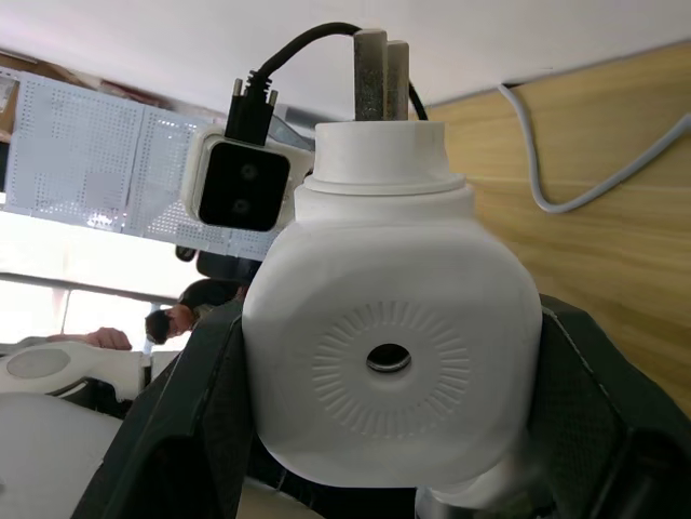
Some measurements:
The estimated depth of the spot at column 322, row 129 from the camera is 0.081 meters.
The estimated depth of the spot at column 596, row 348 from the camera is 0.069 meters.
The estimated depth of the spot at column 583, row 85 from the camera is 0.384 meters.
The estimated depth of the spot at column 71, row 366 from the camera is 0.317 meters.
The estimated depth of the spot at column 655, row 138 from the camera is 0.308 meters.
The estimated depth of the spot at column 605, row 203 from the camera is 0.338 meters.
